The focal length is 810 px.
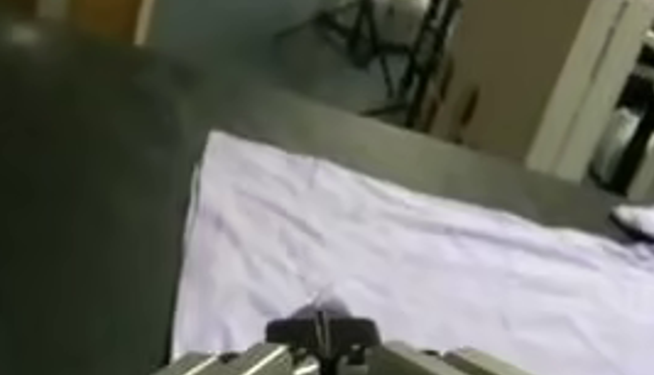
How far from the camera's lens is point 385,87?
3385 mm

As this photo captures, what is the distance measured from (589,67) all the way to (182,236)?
1077 millimetres

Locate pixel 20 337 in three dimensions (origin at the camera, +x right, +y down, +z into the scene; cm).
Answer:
(-12.3, 6.0, 32.1)

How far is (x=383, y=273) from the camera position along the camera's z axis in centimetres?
45.4

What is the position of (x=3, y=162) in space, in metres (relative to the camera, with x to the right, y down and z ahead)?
(-0.175, -0.013, 0.427)

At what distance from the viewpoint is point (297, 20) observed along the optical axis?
381.3 centimetres

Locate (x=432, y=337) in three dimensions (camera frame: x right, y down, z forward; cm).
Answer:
(5.2, 7.5, 41.4)

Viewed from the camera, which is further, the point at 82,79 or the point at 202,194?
the point at 82,79

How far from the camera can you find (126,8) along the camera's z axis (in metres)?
1.120

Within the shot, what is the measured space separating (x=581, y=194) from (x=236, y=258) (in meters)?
0.347

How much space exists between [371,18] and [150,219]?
10.712 ft

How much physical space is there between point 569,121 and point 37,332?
119.6 centimetres

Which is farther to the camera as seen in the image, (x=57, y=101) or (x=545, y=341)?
(x=57, y=101)

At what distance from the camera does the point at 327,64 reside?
3.391 metres

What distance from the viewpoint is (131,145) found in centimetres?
49.0

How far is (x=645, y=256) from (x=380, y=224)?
211 mm

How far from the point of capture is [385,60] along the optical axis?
3.691 metres

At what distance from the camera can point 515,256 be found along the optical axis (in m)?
0.523

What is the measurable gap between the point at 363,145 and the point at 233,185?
5.94 inches

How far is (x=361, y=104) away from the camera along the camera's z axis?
3.097m
